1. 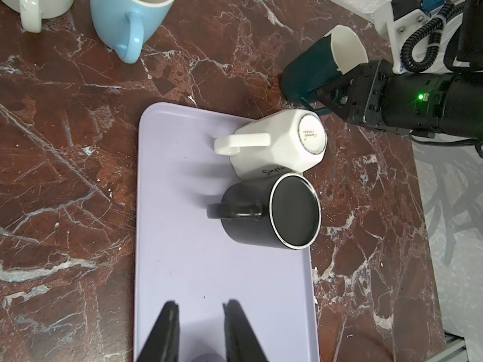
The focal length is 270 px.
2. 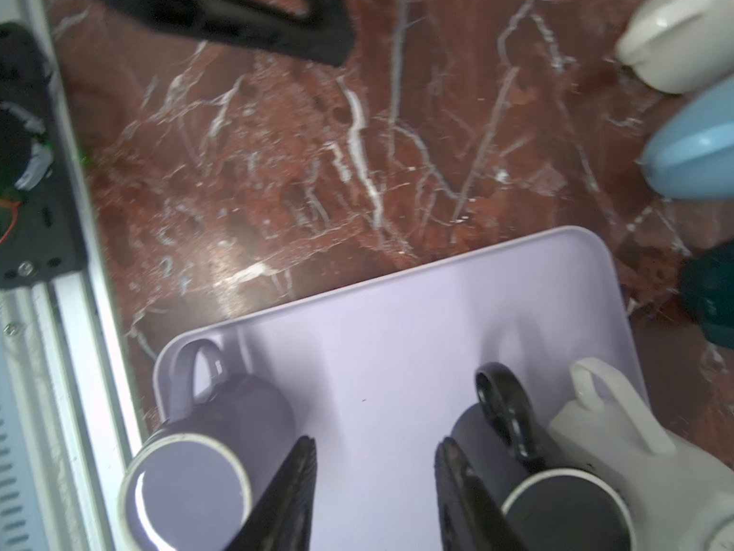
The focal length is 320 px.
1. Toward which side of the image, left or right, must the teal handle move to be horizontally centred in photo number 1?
Right
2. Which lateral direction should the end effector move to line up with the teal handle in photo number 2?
Right
